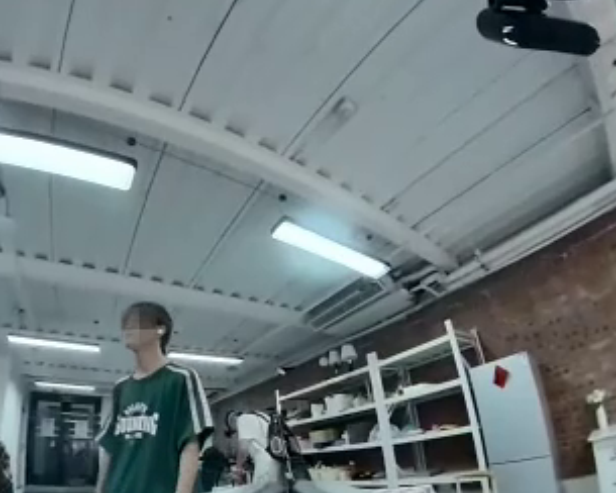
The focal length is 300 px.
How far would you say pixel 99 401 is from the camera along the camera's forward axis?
4344 millimetres

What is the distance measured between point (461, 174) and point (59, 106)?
9.156 feet

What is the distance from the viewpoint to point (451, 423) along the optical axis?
2860 mm

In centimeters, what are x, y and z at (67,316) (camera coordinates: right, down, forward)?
(-327.8, 77.6, 338.0)

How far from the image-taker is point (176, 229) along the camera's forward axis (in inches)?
101.58

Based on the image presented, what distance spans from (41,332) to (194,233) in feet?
11.354

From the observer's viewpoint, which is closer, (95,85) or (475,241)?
(95,85)

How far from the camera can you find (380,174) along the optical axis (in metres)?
2.436

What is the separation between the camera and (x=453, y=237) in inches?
125.90

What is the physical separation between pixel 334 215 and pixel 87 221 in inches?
83.67

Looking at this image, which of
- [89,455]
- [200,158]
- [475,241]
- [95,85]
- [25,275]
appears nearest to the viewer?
[95,85]

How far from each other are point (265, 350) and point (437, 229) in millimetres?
3546

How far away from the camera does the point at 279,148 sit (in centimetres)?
213.7

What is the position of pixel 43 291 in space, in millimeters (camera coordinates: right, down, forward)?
(-3132, 356, 2877)

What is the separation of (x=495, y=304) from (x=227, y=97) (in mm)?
3155

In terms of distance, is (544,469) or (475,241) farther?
(475,241)

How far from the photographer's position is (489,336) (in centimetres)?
297.1

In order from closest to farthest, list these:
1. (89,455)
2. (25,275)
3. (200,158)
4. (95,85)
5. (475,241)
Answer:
(95,85) < (200,158) < (25,275) < (475,241) < (89,455)

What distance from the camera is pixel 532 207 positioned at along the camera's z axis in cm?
286.0

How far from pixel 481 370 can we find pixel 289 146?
2404 millimetres

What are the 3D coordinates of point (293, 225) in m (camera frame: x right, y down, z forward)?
(-0.099, -0.153, 2.206)

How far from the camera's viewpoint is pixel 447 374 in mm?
3148

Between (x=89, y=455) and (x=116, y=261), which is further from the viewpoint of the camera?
(x=89, y=455)
